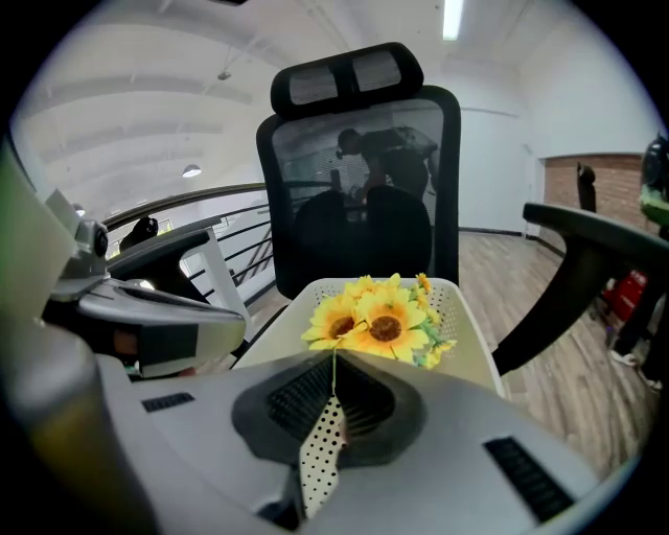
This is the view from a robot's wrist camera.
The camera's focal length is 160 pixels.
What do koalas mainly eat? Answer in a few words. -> Eucalyptus leaves
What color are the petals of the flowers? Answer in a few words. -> Yellow
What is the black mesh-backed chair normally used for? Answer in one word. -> Sitting
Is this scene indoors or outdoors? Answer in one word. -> Indoors
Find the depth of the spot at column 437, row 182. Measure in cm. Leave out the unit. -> 27.0
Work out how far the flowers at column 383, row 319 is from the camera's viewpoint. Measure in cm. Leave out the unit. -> 16.7
